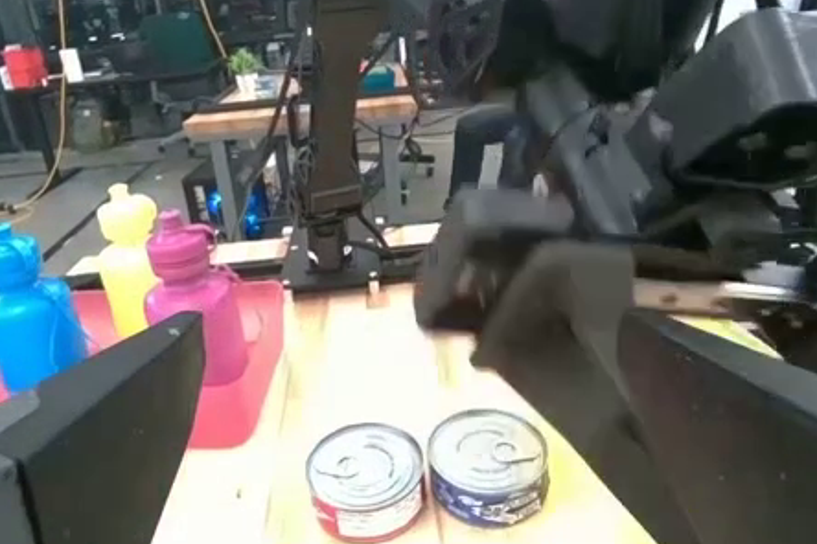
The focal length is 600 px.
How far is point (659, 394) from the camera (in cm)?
9.5
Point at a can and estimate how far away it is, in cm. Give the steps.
Position in the image: (488, 449)
Edges: (431, 468), (547, 468)
Apparent size = 547 - 431 = 116 px
Actual size ~ 7.9 cm
Distance from the camera = focal length * actual size / apparent size = 600 * 7.9 / 116 = 40.9 cm
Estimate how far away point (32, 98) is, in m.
4.08
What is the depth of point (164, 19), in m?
3.83
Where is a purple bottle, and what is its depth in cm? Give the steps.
Position in the image: (194, 289)
Edges: (144, 305), (233, 292)
Apparent size = sqrt((233 - 144)**2 + (305 - 292)**2) = 90 px
Actual size ~ 7.0 cm
Distance from the camera = focal length * actual size / apparent size = 600 * 7.0 / 90 = 46.7 cm
